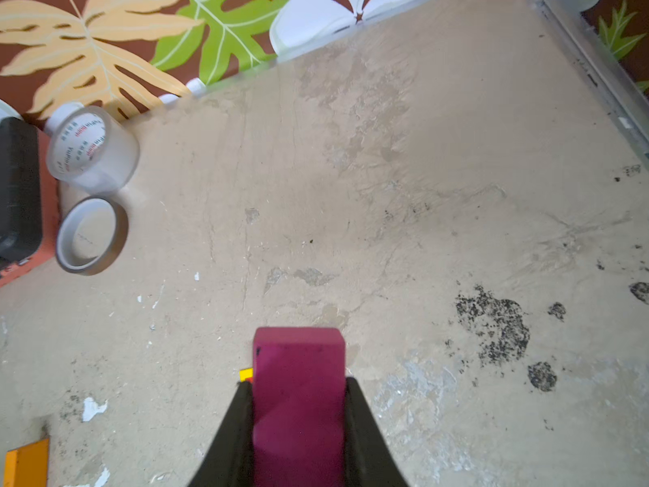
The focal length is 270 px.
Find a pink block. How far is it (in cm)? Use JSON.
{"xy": [298, 389], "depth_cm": 8.2}
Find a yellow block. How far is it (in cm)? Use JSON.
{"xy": [25, 460], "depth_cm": 26.0}
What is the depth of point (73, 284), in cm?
33.1
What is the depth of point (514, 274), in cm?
22.6
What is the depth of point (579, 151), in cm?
24.0
